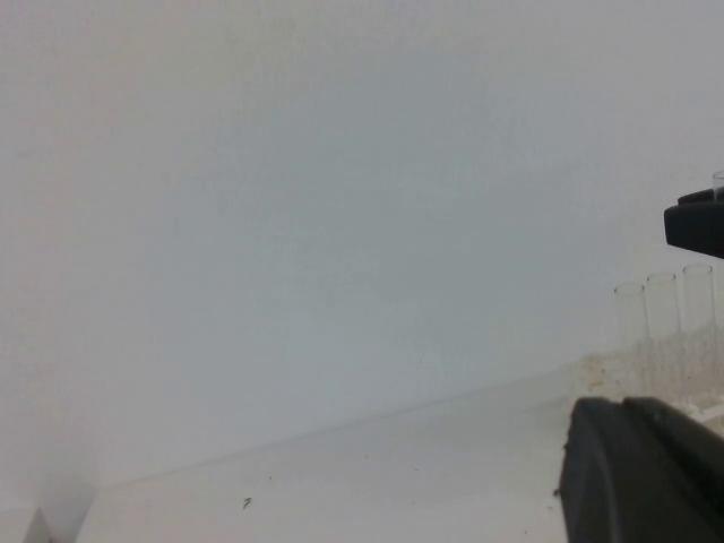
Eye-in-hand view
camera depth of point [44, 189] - 0.510 metres
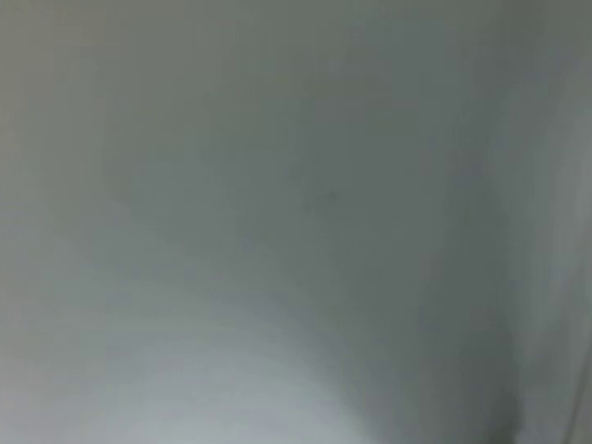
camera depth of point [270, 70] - 0.107 metres
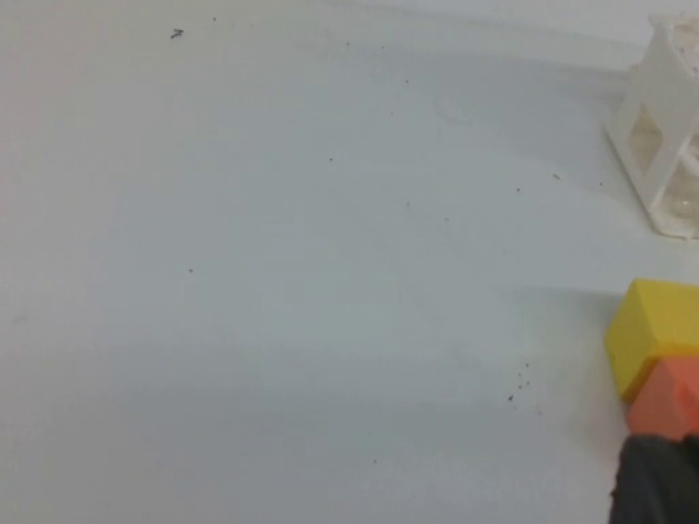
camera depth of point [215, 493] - 0.270 metres
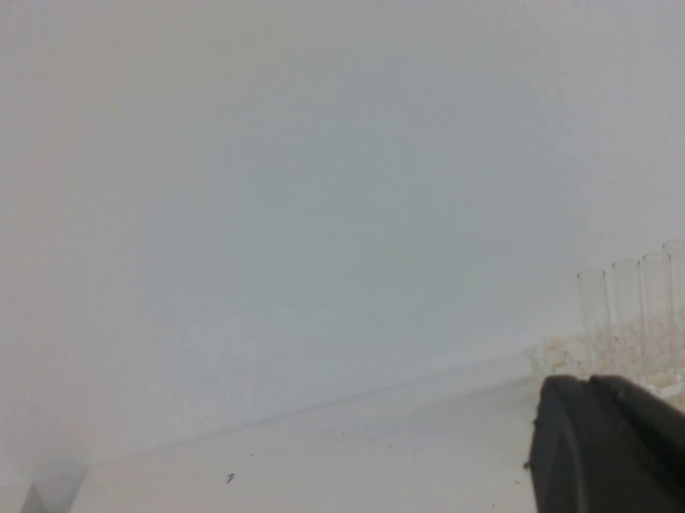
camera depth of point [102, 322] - 0.548 metres
